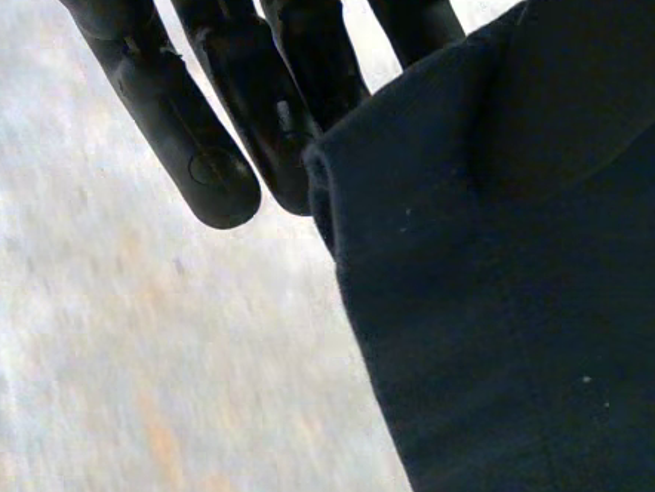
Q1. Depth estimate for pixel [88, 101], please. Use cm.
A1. About 71.7 cm.

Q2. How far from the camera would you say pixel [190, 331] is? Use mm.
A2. About 601 mm.

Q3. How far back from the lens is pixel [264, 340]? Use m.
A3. About 0.590 m.

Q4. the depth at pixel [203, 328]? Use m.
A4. About 0.601 m.

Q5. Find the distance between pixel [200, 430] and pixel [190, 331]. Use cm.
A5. About 9.7 cm.

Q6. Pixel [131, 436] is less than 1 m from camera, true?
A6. Yes.

